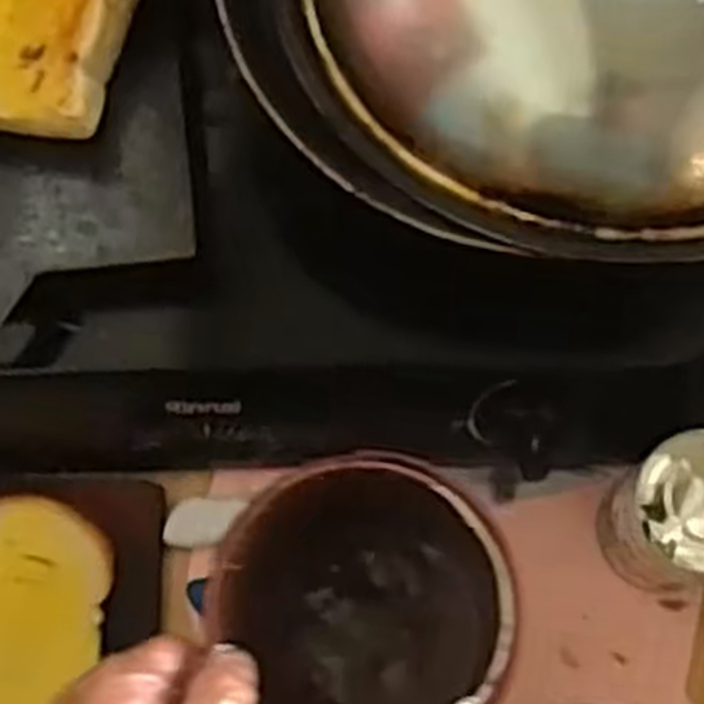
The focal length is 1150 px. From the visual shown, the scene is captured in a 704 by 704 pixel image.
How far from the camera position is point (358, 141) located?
1.655 feet

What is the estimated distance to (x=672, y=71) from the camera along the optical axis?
1.799 ft

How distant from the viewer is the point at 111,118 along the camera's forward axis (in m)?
0.592

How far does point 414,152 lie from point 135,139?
0.527 ft

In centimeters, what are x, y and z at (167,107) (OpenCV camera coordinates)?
(-9.4, -12.4, 59.2)

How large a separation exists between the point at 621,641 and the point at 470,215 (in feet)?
0.961

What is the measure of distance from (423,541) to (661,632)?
0.174 m

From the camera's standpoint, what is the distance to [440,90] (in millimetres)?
542

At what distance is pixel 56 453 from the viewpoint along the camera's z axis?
662 mm

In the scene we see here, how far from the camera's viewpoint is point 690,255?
48.2 centimetres

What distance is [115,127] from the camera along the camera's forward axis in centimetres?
59.1

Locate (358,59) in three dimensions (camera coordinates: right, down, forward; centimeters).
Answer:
(0.3, -13.1, 52.7)

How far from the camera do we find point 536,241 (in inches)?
19.48

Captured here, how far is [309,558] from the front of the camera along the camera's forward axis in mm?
591

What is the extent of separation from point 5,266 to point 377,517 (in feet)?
0.733

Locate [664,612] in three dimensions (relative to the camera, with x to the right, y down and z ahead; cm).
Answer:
(18.1, 15.1, 66.0)

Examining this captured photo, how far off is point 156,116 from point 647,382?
30.3cm

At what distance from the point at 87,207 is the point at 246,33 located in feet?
0.391
